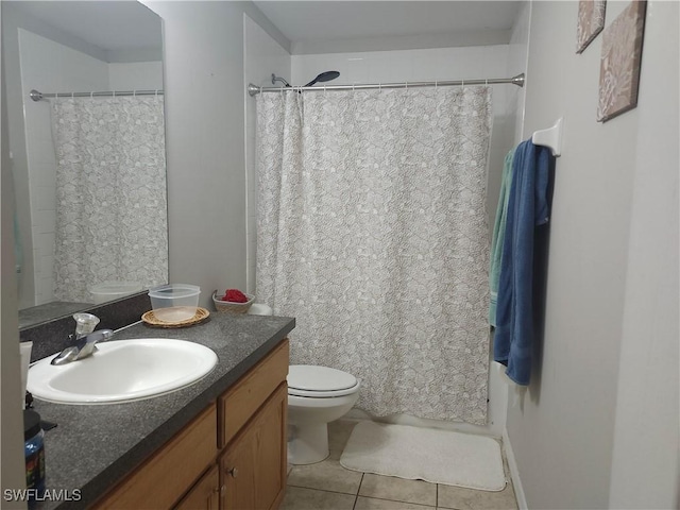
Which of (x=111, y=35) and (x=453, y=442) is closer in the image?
(x=111, y=35)

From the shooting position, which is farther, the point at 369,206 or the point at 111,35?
the point at 369,206

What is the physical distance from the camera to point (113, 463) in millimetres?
743

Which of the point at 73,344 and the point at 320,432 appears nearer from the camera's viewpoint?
the point at 73,344

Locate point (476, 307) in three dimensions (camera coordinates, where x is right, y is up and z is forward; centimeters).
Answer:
(71, -27, 234)

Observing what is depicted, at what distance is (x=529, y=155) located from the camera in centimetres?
157

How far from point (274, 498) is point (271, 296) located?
1107mm

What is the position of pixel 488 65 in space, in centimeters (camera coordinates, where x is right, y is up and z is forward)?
(90, 115, 273)

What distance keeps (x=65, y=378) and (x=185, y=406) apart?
1.23ft

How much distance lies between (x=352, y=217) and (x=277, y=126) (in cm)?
63

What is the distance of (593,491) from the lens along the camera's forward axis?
39.9 inches

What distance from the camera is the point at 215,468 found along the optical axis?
115 cm

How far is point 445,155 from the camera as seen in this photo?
227 cm

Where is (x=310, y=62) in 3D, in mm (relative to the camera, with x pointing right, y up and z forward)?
(-191, 1261, 2941)

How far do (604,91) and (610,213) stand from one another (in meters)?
0.28

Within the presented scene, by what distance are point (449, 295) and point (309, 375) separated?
0.83 m

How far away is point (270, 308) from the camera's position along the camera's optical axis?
7.81 ft

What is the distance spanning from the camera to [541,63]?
5.85 ft

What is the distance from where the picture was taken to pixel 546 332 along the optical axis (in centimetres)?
155

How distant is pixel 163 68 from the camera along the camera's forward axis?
67.1 inches

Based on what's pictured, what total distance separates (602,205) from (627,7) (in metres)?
0.41
